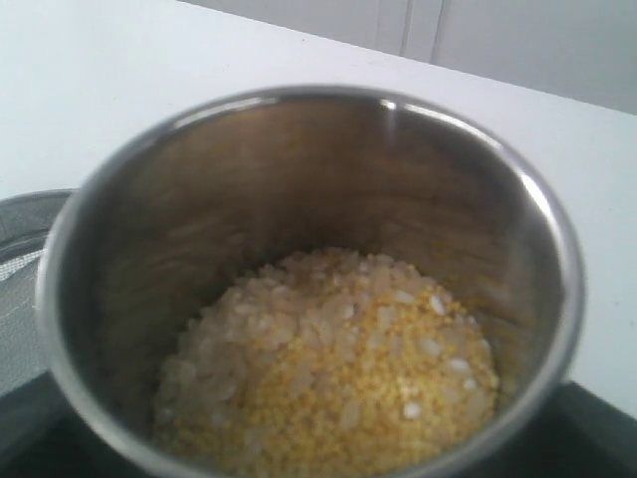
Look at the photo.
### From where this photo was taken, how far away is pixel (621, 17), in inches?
19.8 inches.

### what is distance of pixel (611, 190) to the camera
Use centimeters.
44.0 centimeters.

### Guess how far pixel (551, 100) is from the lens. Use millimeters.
536 millimeters.

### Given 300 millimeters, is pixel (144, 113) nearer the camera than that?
No.

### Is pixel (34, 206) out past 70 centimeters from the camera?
No.

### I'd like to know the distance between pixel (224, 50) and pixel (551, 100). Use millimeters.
378 millimeters.

